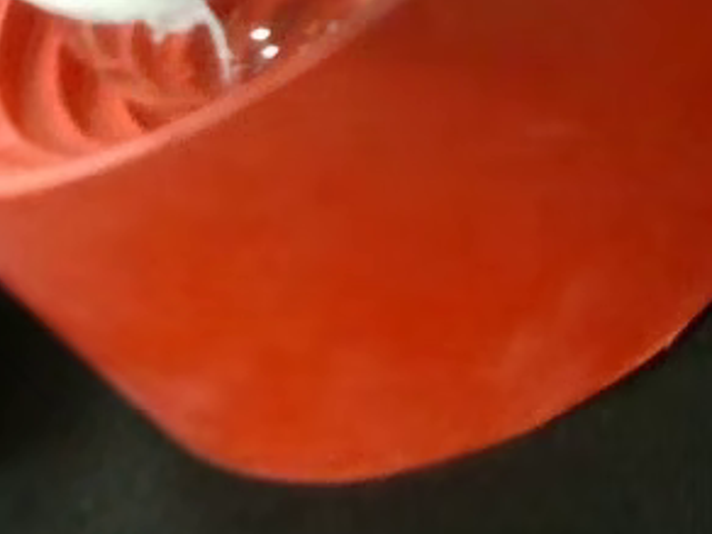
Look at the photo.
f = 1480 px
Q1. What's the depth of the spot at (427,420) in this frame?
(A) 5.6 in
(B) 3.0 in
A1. A

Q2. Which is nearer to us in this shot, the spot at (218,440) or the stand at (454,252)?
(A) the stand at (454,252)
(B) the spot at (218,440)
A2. A

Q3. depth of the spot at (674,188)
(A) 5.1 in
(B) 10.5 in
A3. A

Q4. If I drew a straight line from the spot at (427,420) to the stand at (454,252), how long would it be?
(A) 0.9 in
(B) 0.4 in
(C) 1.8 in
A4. A

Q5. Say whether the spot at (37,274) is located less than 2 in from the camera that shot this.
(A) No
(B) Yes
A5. A

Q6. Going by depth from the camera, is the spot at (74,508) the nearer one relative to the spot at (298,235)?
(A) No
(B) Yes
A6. A

